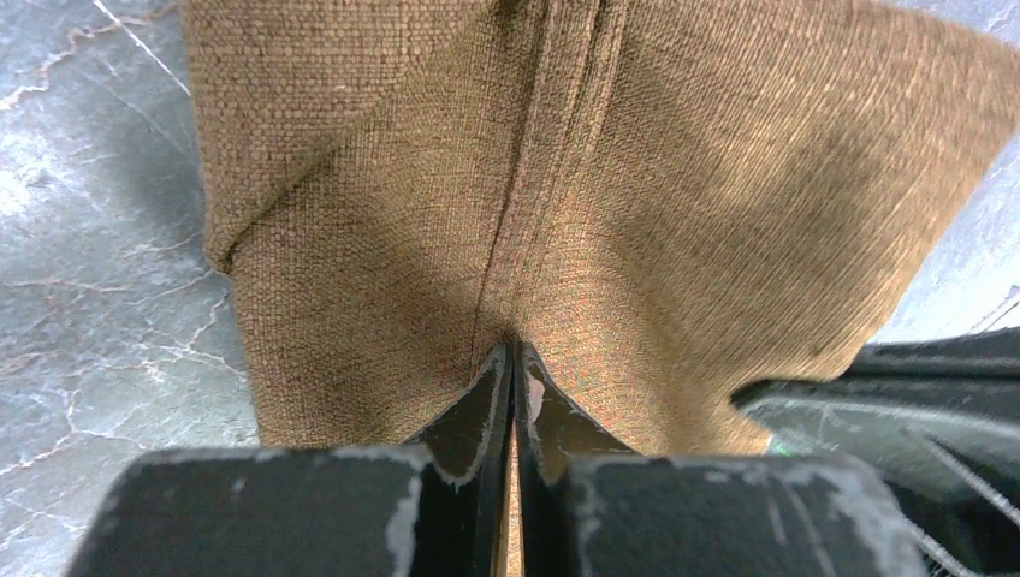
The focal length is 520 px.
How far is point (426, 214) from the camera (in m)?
0.115
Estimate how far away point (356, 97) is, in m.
0.088
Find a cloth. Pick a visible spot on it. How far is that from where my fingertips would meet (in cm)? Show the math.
Where the fingertips would meet: at (511, 355), depth ≈ 14.9 cm
Cloth: at (642, 183), depth ≈ 12.3 cm
Forward = object depth − fingertip depth = 12.3 − 14.9 = -2.6 cm
Right of the fingertips ≈ 3.1 cm
Down from the fingertips ≈ -4.4 cm
Distance = √(forward² + right² + down²) = √((-2.6)² + 3.1² + (-4.4)²) = 6.0 cm
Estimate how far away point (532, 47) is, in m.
0.106
